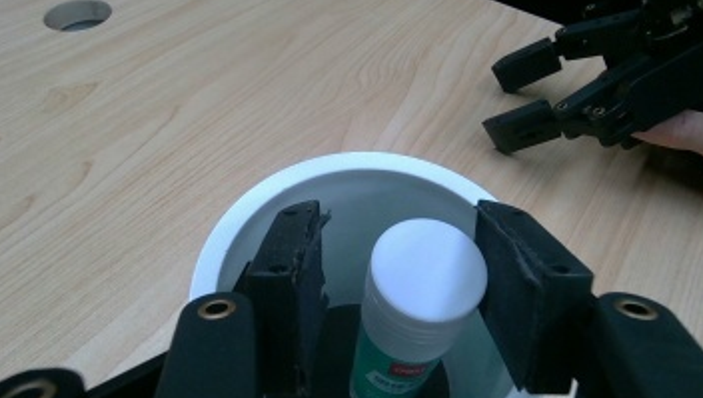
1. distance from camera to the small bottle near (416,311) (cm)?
About 8.0 centimeters
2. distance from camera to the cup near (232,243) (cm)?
About 10.9 centimeters
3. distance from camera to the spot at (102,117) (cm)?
About 27.6 centimeters
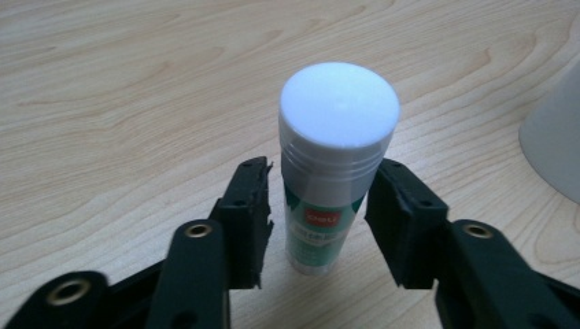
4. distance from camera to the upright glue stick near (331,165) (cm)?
About 6.2 centimeters
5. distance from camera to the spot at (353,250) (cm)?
About 14.4 centimeters
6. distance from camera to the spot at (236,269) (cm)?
About 7.8 centimeters
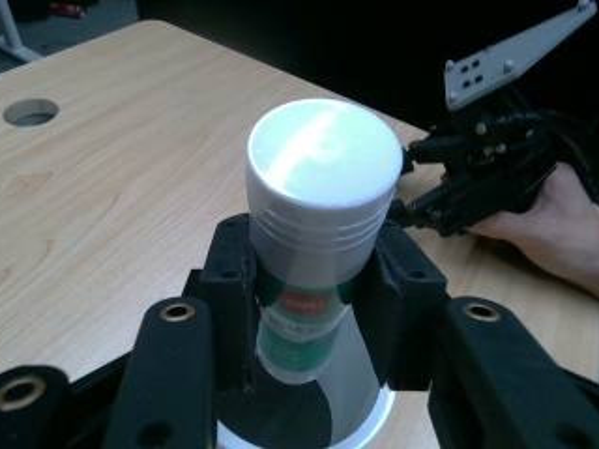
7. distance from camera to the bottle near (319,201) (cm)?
About 6.8 centimeters
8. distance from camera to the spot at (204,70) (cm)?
About 47.5 centimeters
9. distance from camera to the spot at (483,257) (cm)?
About 34.2 centimeters
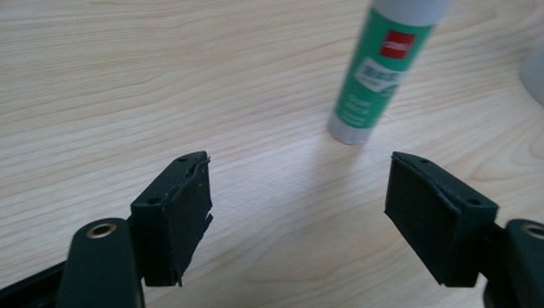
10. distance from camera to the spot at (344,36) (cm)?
About 21.1 centimeters
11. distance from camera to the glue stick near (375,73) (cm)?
About 11.6 centimeters
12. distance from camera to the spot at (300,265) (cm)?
About 11.9 centimeters
